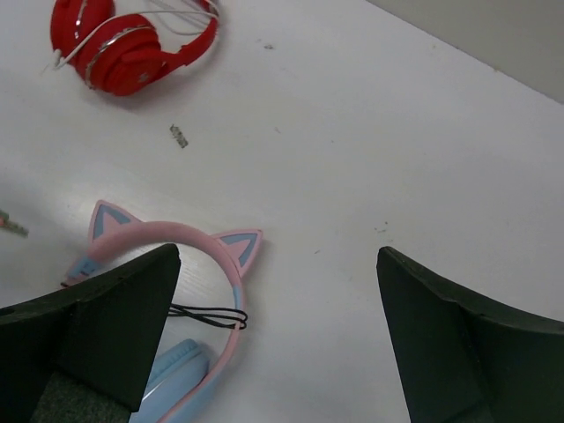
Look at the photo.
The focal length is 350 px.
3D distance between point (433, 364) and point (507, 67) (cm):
52.4
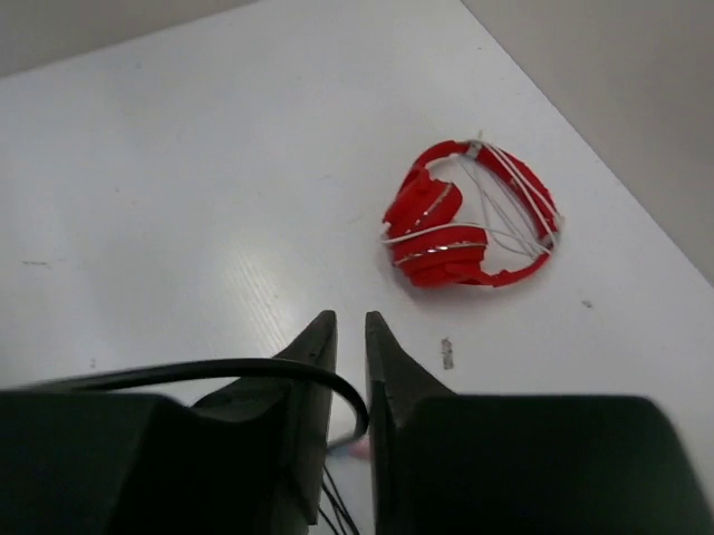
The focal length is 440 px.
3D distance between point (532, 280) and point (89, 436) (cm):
48.7
